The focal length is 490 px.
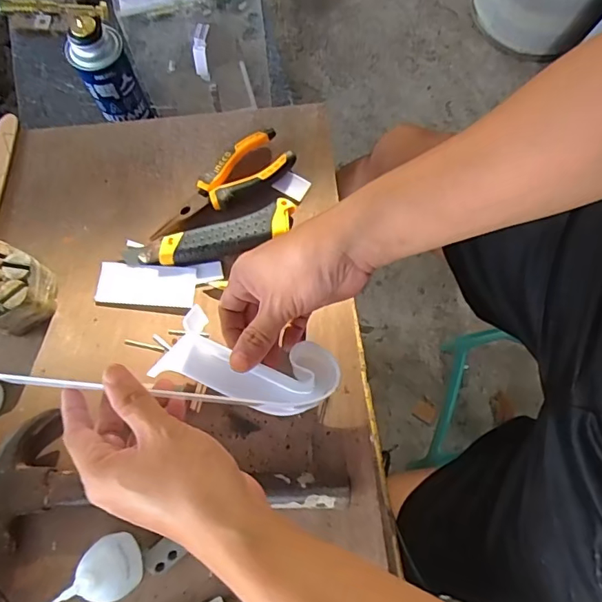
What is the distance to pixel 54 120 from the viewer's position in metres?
0.744

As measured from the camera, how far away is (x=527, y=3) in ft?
4.191

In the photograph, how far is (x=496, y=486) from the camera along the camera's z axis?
486 mm

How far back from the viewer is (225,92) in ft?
2.368

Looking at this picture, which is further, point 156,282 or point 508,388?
point 508,388

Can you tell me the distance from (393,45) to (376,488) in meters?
1.384

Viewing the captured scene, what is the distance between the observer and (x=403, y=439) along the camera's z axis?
116.1 cm

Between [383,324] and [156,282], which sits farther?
[383,324]

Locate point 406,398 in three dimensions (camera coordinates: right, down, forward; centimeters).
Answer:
(25.4, 23.6, 118.9)

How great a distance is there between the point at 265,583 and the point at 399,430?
0.962 m

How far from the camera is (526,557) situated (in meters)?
0.443

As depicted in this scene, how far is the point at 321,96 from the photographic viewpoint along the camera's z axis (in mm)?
1409

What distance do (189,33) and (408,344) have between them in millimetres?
873

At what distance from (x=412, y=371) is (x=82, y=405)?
96.5 cm

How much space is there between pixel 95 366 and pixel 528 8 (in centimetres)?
141.2

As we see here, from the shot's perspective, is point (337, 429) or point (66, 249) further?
point (66, 249)

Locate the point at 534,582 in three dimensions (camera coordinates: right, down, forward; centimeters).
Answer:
(20.8, 25.0, 43.8)

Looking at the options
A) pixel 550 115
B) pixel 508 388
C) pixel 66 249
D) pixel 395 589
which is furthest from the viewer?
pixel 508 388

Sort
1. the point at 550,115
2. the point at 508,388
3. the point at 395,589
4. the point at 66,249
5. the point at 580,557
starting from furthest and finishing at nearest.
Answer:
the point at 508,388 > the point at 66,249 > the point at 580,557 > the point at 550,115 > the point at 395,589

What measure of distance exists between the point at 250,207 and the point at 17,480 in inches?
12.18

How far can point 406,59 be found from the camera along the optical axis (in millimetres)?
1444

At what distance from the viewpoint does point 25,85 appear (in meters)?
0.754

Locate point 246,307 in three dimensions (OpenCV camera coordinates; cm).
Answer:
(-4.5, 0.5, 40.8)
